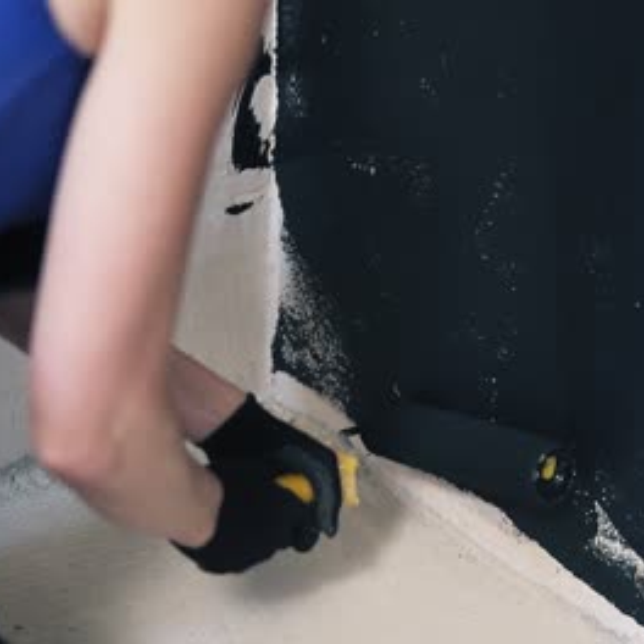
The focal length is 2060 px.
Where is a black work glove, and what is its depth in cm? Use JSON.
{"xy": [252, 520], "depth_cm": 183.8}
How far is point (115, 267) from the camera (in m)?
1.508
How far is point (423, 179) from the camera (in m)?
2.080
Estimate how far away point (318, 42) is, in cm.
214.8
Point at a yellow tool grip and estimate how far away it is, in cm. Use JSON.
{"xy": [345, 479], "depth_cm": 203.3}
